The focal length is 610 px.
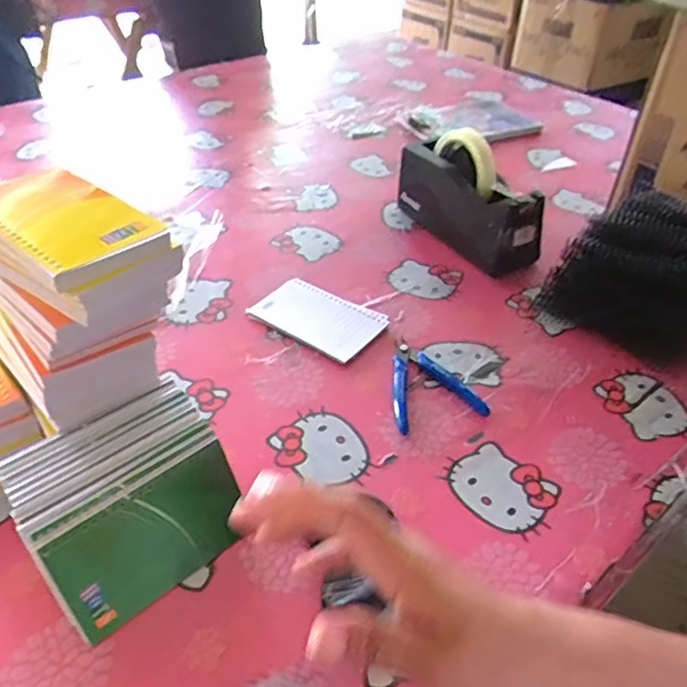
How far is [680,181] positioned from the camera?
0.738m

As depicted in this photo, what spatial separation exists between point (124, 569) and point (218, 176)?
2.129 feet

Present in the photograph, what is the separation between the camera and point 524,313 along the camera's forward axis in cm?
66.7

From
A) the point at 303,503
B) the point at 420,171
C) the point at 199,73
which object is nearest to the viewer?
the point at 303,503

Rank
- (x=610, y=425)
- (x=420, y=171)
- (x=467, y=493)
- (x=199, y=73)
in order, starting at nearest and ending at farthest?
(x=467, y=493)
(x=610, y=425)
(x=420, y=171)
(x=199, y=73)

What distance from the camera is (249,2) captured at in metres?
1.806

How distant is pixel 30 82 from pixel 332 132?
104.5 cm

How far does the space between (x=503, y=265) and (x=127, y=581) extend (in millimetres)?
512

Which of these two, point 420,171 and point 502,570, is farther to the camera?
point 420,171

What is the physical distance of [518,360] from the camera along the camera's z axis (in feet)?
1.985

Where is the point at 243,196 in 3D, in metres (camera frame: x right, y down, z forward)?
(-0.141, -0.207, 0.850)

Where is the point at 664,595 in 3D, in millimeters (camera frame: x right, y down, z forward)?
(694, 545, 1308)

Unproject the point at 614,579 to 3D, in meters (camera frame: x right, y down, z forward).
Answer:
(0.202, 0.176, 0.452)

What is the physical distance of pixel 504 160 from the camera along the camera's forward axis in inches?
40.35

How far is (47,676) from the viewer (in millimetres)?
377

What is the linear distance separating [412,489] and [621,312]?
1.037 ft

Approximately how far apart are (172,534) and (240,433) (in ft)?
0.415

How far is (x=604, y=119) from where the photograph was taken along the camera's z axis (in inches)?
47.02

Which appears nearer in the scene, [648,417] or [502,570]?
[502,570]

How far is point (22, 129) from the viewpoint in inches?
40.49

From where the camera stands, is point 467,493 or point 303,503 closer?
point 303,503

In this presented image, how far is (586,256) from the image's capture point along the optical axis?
0.646m

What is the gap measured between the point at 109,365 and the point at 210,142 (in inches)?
26.59
